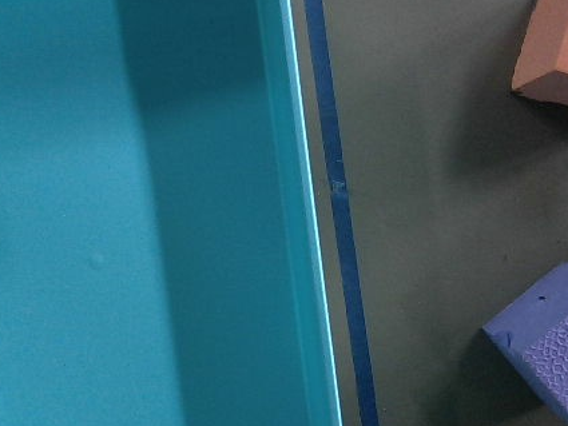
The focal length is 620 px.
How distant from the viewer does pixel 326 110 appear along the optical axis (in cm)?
35.4

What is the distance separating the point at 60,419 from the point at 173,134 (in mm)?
179

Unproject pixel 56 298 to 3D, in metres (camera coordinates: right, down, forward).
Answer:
(-0.131, 0.049, 0.352)

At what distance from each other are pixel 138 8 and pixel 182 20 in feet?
0.08

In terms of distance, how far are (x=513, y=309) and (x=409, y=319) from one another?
0.06 meters

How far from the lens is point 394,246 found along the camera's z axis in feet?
1.17

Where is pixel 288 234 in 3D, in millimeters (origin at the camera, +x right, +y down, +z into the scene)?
(2, 12, 351)

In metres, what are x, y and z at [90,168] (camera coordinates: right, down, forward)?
(-0.110, -0.025, 0.350)

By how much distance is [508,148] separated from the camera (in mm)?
356

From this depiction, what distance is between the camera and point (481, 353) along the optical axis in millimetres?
360

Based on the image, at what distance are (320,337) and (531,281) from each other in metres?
0.16

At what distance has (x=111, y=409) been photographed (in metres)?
0.35

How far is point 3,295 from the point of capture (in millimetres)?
352

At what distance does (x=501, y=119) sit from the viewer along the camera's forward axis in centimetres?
35.6

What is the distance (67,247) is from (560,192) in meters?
0.28

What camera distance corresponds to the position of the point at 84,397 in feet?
1.16

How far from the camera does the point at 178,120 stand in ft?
1.15

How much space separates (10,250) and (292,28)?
21.2 cm
